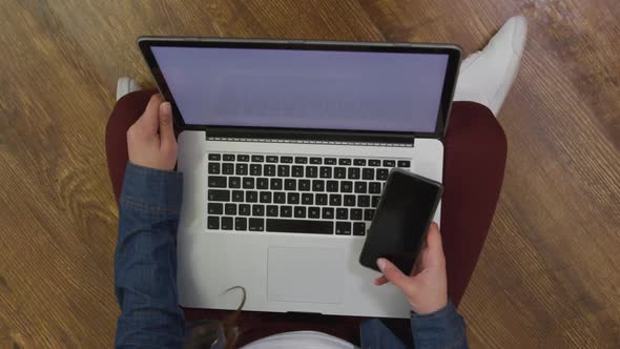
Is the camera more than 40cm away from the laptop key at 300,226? Yes.
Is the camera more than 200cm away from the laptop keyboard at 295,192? No.
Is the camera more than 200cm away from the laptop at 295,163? No.
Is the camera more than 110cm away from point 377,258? No.
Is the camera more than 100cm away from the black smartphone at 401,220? No.
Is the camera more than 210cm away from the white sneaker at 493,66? No.
